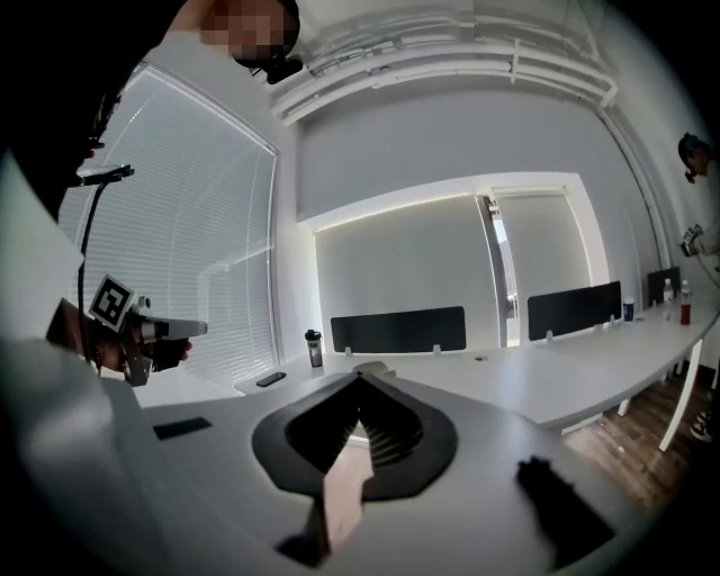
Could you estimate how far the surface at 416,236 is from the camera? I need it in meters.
1.067 meters
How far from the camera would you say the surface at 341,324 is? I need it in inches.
40.5 inches
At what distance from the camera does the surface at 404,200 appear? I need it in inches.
42.4 inches
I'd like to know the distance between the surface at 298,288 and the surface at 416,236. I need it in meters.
0.887 meters
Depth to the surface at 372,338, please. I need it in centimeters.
95.6 centimeters
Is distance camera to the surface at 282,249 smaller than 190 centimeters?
yes
